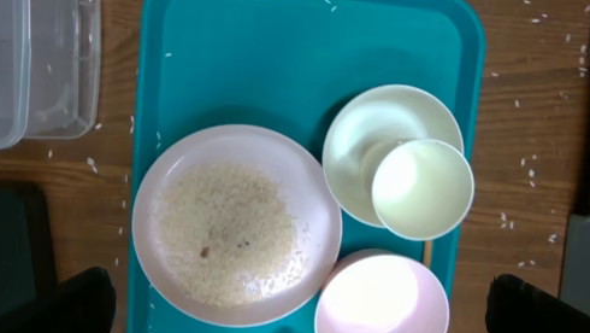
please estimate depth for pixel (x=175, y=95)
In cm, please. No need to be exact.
35 cm
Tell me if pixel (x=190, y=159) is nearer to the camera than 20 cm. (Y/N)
N
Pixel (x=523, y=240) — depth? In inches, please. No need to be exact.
15 in
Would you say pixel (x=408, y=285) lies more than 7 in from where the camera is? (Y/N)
Y
